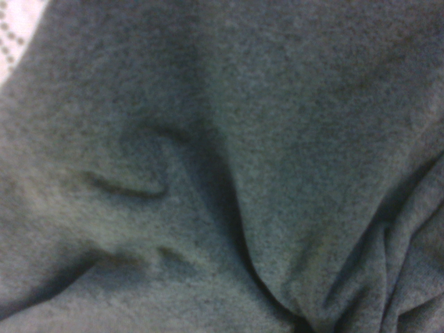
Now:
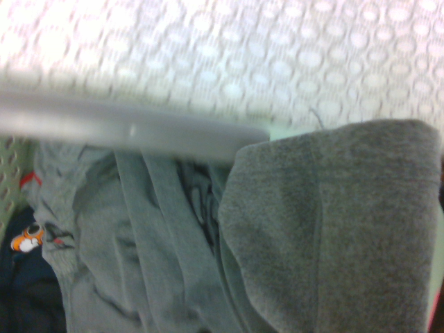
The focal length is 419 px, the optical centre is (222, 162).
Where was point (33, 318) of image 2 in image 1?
out of view
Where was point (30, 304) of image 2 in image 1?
out of view
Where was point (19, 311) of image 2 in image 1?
out of view
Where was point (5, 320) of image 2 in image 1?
out of view
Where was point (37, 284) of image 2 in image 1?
out of view
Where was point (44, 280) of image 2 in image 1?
out of view
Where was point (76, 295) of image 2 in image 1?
out of view
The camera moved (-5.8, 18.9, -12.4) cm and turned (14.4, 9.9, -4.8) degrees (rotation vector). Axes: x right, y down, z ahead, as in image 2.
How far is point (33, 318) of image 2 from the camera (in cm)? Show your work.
Match in image 1: out of view, so can't triangulate
Depth ≈ 57.8 cm
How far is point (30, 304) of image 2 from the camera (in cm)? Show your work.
Match in image 1: out of view, so can't triangulate
Depth ≈ 58.6 cm
